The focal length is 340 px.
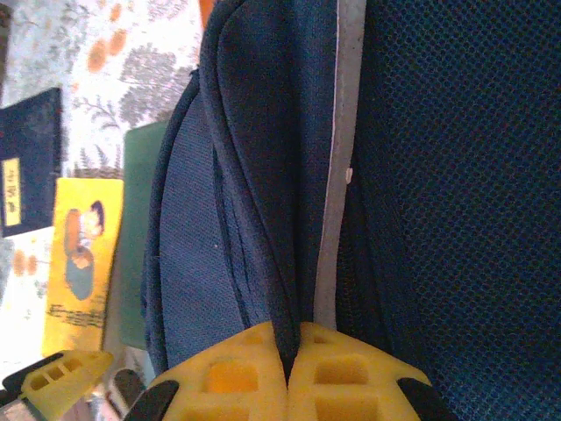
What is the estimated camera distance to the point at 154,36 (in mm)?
349

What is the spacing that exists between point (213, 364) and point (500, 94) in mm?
101

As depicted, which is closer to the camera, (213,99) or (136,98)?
(213,99)

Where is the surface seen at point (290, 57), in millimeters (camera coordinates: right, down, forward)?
(2, -48, 108)

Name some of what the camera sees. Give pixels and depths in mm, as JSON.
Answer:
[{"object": "grey trim strip", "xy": [337, 158], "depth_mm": 96}]

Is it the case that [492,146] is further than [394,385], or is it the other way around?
[492,146]

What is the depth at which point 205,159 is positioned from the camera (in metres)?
0.14

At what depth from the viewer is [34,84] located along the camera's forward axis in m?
0.49

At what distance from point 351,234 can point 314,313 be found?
0.03 metres

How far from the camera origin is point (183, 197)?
0.499ft

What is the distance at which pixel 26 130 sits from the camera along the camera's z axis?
463mm

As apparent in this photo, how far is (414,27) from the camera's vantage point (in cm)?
10.0

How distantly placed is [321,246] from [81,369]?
25.9cm

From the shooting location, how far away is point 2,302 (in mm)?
498

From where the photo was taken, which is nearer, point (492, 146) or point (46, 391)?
point (492, 146)

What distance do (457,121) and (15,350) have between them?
59.5 centimetres

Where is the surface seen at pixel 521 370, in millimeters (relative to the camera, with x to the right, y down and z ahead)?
(65, 43, 92)

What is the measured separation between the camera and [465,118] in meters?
0.10
